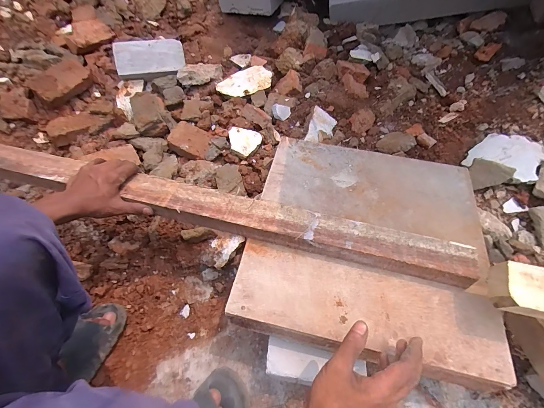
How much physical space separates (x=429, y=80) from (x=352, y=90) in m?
0.245

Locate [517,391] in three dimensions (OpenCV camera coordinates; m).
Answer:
(0.413, 0.315, 0.475)

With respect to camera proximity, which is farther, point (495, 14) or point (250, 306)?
point (495, 14)

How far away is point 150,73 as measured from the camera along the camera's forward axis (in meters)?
0.863

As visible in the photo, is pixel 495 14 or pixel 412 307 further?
pixel 495 14

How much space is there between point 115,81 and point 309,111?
0.689 metres

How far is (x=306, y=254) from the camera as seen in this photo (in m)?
0.489

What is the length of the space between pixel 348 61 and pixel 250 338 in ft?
2.732

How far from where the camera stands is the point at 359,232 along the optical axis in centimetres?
46.5

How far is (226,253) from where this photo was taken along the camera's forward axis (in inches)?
25.48

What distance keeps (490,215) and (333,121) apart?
431mm

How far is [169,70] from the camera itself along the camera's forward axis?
0.868 m

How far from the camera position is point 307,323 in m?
0.418

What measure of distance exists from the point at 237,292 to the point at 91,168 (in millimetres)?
347

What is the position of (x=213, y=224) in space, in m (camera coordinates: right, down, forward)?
(-0.103, 0.037, 0.497)

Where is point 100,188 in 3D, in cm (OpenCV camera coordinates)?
(-29.7, -2.6, 49.1)

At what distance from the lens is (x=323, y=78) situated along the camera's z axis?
0.855 m

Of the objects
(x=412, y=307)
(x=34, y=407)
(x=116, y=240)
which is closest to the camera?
(x=34, y=407)

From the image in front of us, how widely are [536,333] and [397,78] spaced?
70.5 cm

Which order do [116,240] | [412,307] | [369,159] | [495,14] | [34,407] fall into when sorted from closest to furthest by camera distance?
[34,407], [412,307], [369,159], [116,240], [495,14]

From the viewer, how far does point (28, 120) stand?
2.755ft

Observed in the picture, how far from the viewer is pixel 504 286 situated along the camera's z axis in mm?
363

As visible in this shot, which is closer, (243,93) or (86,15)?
(243,93)
